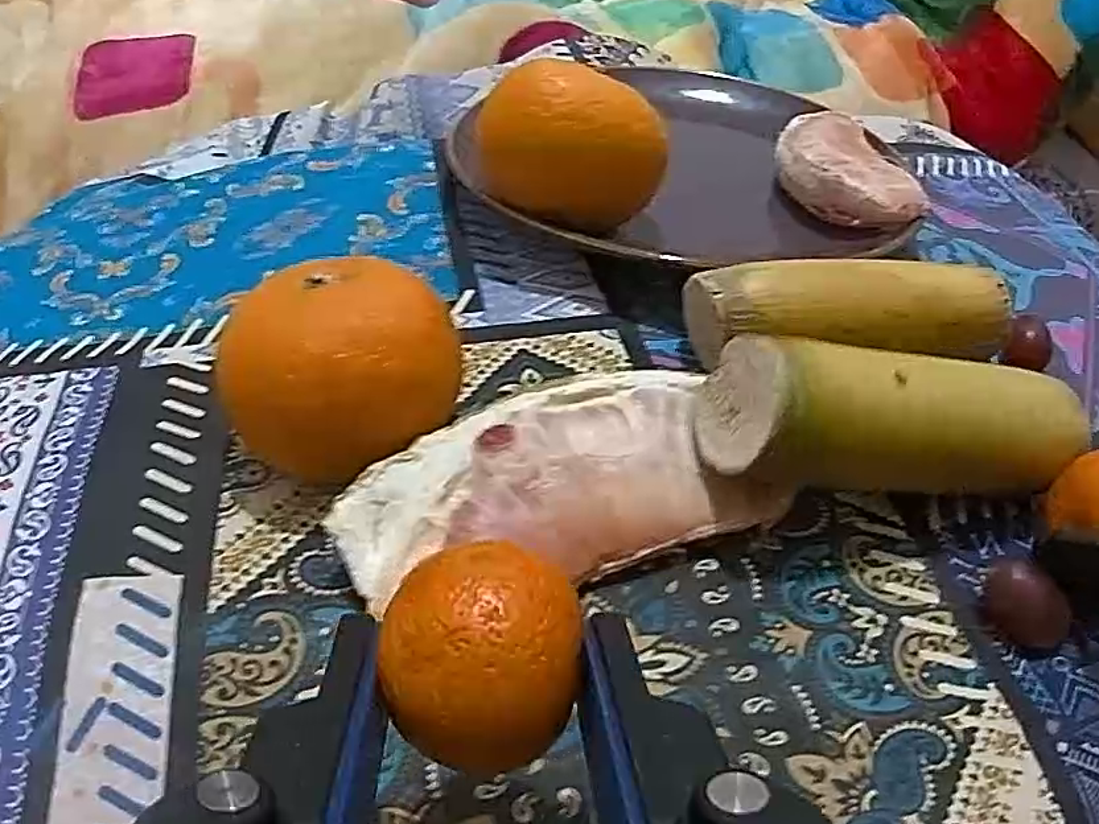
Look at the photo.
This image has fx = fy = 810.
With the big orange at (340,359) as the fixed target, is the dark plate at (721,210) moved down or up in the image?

down

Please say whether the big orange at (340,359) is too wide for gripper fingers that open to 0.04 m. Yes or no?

yes

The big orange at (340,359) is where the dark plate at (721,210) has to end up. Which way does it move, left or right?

left

